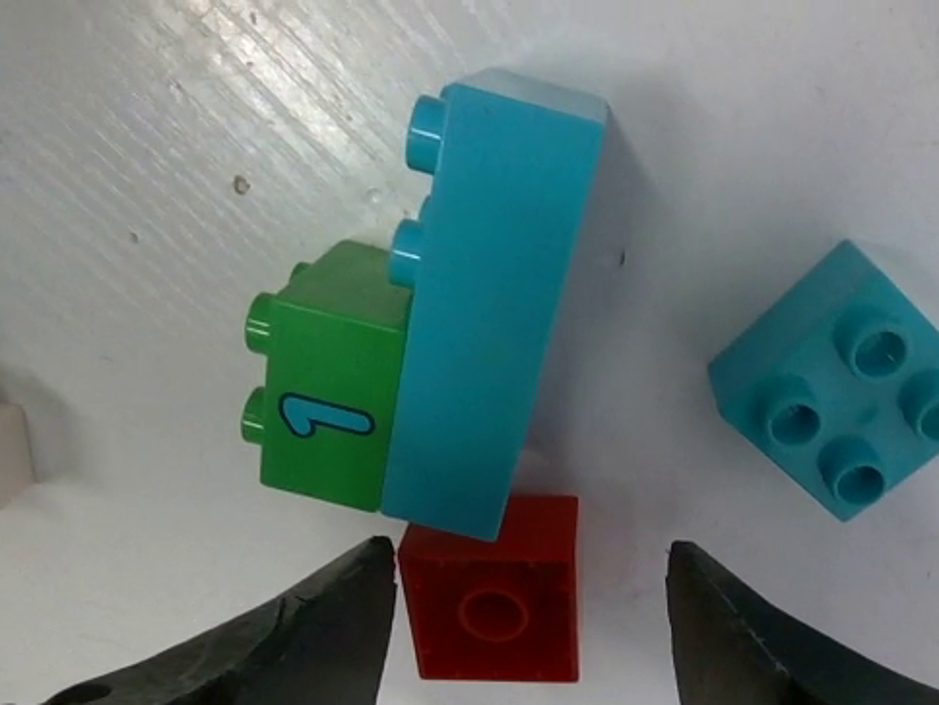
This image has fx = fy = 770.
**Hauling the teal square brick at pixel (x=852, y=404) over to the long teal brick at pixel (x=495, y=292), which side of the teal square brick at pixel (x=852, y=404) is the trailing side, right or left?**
Right

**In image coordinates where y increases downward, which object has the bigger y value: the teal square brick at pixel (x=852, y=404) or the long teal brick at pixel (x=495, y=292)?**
The teal square brick

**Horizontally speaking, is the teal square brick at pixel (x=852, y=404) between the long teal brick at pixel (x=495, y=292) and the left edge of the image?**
No

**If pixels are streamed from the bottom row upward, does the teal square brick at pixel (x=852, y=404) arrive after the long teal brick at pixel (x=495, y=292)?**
No

